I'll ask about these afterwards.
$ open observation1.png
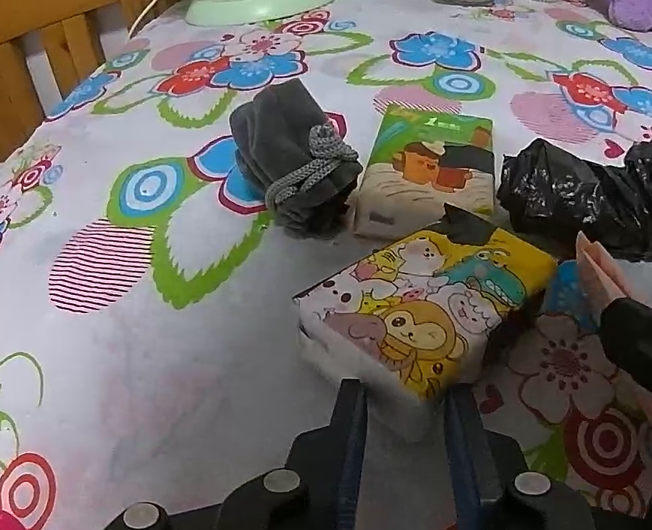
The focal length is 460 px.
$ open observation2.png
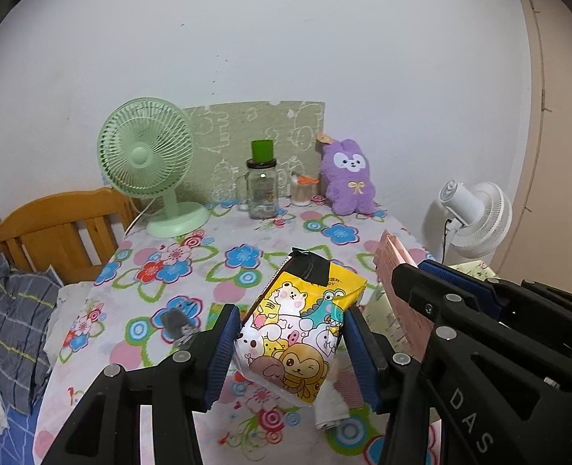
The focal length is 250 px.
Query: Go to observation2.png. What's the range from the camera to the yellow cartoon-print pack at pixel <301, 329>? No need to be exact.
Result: roughly 104 millimetres
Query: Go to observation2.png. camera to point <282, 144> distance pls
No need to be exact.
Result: roughly 659 millimetres
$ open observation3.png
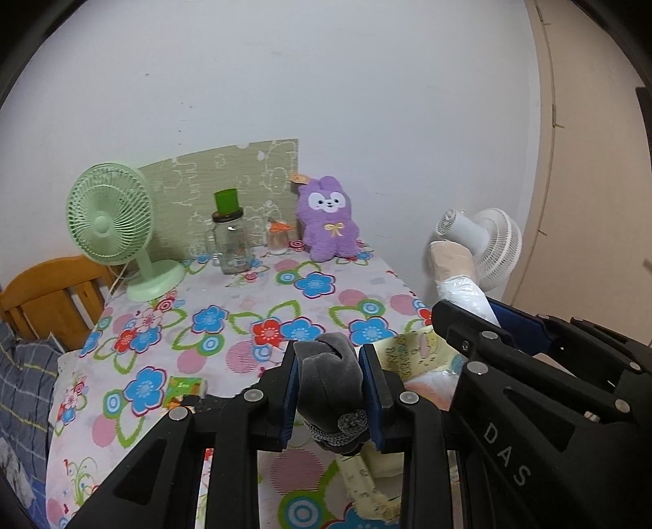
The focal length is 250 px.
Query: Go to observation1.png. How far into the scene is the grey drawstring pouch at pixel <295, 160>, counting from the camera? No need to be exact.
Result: roughly 169 millimetres
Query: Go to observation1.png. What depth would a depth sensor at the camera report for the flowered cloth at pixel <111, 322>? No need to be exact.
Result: roughly 174 millimetres
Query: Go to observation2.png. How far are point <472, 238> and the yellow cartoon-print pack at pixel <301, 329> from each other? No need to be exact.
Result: roughly 807 millimetres
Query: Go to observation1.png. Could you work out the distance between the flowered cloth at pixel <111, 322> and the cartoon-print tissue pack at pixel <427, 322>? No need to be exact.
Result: roughly 127 millimetres
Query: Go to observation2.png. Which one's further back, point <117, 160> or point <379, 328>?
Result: point <117, 160>
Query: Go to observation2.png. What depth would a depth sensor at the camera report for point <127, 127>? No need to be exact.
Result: roughly 364 millimetres
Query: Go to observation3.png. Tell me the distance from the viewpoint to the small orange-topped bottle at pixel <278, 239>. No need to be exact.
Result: roughly 599 millimetres
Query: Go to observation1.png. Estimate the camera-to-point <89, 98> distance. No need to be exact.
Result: roughly 335 millimetres
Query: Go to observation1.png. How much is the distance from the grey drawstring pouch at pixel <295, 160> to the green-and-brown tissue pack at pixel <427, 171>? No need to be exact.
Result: roughly 52 millimetres
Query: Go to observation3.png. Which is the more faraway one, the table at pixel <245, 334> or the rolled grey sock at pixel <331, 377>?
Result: the table
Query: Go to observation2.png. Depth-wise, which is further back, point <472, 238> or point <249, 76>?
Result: point <472, 238>
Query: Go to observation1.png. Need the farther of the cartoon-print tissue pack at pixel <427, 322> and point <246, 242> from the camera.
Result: point <246, 242>
